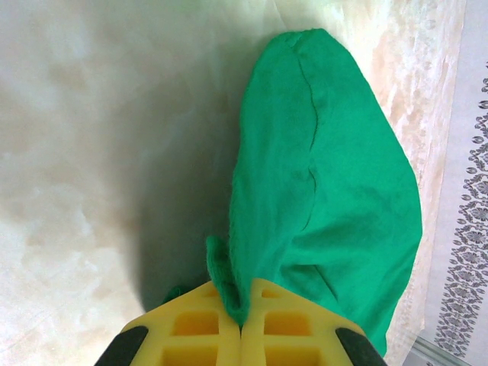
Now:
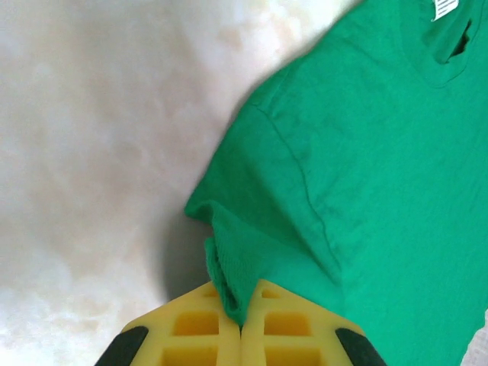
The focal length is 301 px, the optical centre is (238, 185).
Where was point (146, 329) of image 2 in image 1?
on the gripper
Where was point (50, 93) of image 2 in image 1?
out of view
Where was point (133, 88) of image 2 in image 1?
out of view
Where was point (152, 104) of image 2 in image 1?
out of view
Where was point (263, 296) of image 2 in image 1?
on the gripper
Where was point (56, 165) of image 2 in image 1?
out of view
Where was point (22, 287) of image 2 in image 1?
out of view
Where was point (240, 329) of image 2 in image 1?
on the gripper
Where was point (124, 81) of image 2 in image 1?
out of view
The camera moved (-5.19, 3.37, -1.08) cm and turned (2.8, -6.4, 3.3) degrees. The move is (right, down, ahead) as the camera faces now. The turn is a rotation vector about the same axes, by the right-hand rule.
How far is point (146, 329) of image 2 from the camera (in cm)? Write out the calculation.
Match in image 1: it moves with the camera, so can't triangulate
Depth by eye ≈ 6.3 cm
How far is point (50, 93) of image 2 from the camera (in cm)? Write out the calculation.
Match in image 1: out of view, so can't triangulate
Depth by eye ≈ 9.9 cm
